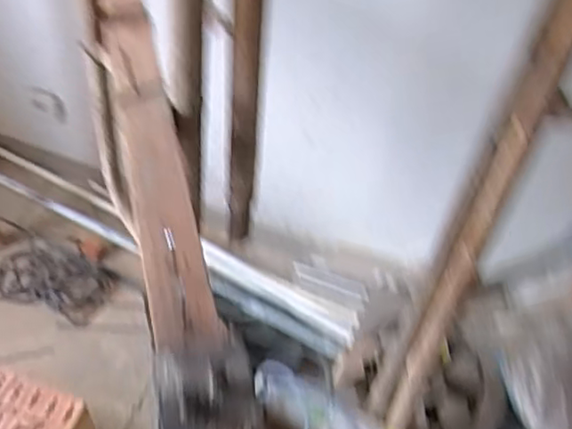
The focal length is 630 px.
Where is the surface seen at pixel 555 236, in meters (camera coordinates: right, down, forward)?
(0.451, 0.036, 1.050)

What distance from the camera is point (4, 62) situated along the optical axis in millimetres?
1649

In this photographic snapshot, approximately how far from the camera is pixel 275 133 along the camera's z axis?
1.58m

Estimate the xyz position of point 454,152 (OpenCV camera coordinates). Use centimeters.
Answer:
(40.1, -14.8, 150.2)

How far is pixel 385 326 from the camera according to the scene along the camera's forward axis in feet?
4.72

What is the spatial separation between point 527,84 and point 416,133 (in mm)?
631

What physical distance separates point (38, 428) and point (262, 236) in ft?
2.43

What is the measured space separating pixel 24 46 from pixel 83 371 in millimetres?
822

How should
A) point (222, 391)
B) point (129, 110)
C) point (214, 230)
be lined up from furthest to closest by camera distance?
point (214, 230)
point (129, 110)
point (222, 391)

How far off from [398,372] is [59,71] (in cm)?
112.5

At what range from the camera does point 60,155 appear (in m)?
1.85

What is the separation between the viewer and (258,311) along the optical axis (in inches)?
62.71

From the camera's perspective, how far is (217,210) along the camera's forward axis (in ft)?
5.66

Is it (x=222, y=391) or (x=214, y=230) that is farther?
(x=214, y=230)

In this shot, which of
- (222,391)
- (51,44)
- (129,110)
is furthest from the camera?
(51,44)

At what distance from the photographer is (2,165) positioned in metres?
1.86

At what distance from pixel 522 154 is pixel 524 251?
0.790 feet

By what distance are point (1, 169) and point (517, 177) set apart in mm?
1473

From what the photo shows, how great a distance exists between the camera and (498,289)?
1.07m

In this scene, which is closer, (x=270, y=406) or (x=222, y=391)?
(x=222, y=391)

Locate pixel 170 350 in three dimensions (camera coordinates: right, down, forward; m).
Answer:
(-0.099, 0.116, 0.540)

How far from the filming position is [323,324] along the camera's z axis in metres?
1.57

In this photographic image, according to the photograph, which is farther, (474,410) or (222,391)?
(474,410)
